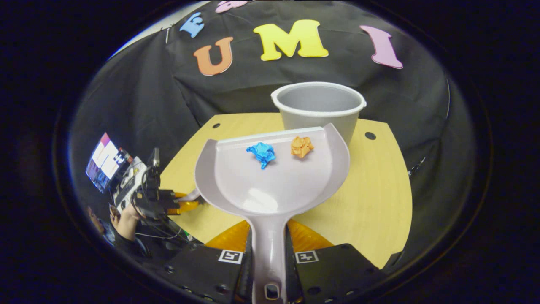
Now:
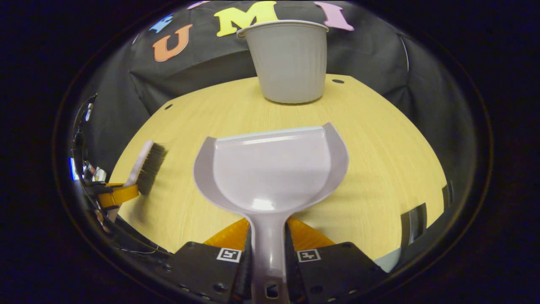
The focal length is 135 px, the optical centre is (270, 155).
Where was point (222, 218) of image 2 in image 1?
hidden
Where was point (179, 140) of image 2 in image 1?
hidden
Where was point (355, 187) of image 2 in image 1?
hidden
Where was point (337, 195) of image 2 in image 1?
hidden
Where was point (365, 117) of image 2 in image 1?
[361, 195]
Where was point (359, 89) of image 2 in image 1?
[381, 153]
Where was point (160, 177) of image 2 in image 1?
hidden
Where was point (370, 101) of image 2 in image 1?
[381, 173]
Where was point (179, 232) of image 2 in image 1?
hidden
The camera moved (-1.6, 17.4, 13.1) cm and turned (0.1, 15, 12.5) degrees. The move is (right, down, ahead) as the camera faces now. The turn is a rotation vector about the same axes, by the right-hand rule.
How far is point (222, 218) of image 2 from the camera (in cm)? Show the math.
In image 1: hidden, so can't triangulate
Depth ~ 14.5 cm
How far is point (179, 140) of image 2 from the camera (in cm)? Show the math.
In image 1: hidden, so can't triangulate
Depth ~ 27.0 cm
